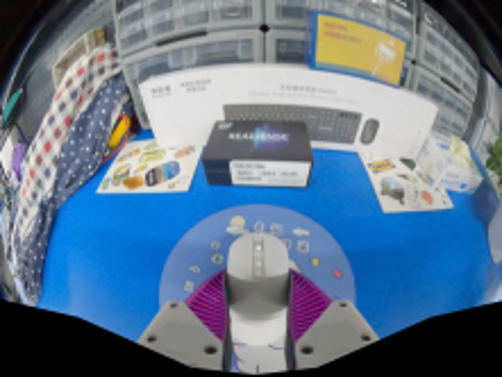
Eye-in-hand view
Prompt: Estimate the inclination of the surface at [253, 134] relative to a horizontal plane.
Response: about 2 deg

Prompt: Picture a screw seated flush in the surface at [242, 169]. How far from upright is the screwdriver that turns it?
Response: about 90 deg

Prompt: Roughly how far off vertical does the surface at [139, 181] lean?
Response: about 89 deg

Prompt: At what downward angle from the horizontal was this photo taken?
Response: about 49 deg

